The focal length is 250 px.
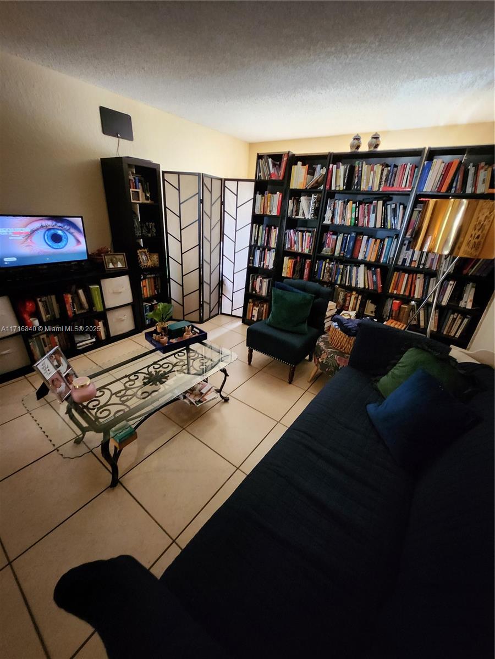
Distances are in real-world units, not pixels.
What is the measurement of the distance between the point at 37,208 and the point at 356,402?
120 inches

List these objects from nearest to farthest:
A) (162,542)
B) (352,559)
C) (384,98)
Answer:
(352,559) → (162,542) → (384,98)

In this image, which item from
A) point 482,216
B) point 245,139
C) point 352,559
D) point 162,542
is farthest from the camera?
point 245,139

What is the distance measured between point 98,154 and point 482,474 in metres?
3.59

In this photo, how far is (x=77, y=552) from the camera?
44.1 inches

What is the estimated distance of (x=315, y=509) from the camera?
97 centimetres

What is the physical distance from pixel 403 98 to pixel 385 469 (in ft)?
8.95

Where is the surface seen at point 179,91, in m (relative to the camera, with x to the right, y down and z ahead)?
(-0.61, -2.13, 2.23)

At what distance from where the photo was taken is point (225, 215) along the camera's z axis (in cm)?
334

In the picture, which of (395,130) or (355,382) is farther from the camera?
(395,130)

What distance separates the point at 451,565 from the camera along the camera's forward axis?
0.68 meters

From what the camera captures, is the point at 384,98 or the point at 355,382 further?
the point at 384,98

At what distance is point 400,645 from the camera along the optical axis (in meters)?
0.60

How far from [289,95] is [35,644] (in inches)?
138

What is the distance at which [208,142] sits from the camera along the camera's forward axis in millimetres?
3393

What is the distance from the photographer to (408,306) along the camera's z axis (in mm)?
2387

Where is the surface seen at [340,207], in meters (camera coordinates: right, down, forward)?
(0.94, -1.23, 2.51)

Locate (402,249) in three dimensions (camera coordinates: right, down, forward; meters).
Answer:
(1.44, -0.74, 2.31)

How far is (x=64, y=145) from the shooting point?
2250 millimetres

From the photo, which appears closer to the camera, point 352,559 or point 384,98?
point 352,559

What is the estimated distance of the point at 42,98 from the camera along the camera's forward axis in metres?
2.05

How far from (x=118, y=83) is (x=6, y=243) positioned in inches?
65.9

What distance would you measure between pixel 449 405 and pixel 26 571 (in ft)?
6.50
